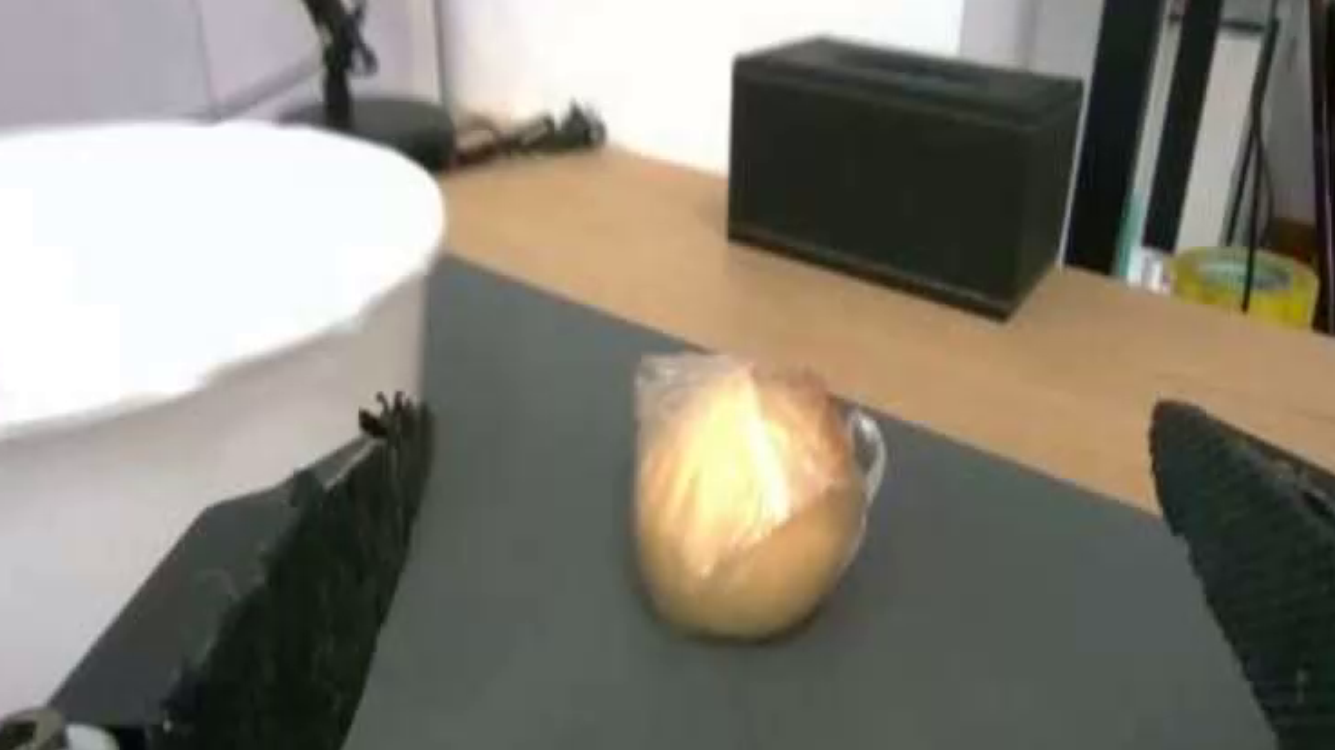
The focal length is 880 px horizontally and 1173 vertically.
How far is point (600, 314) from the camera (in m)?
0.512
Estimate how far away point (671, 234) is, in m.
0.628
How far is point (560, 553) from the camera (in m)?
0.345
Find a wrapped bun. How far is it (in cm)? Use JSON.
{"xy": [749, 497], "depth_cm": 28.0}
